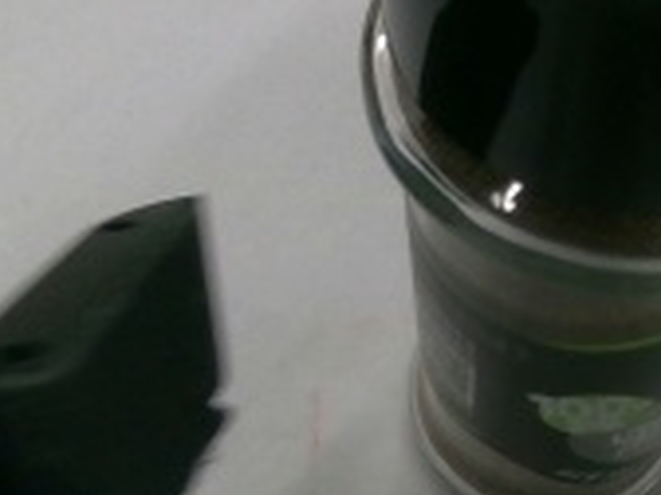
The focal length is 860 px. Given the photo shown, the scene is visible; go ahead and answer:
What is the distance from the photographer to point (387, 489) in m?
0.127

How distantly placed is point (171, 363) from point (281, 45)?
11.1 centimetres

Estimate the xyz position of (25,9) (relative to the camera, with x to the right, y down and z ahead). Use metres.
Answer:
(-0.060, -0.048, 0.194)

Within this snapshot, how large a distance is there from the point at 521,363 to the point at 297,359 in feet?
0.243

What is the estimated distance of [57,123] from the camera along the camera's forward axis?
176mm

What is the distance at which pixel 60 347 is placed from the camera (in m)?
0.069

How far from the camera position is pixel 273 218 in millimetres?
157

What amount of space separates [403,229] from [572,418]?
0.253ft

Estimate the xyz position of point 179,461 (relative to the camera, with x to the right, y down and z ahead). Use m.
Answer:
(-0.013, 0.020, 0.081)

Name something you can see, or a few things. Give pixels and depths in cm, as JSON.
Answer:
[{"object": "jar", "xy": [556, 390], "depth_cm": 7.4}]

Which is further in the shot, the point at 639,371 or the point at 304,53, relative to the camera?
the point at 304,53

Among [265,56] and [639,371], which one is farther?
[265,56]

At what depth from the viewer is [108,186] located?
16.6 centimetres

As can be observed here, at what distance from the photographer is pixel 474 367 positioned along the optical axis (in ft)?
0.255

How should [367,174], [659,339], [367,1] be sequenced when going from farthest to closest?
[367,1], [367,174], [659,339]

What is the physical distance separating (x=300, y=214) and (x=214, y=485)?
5.0cm

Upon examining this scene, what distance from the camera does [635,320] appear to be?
6.1cm

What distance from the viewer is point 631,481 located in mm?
110
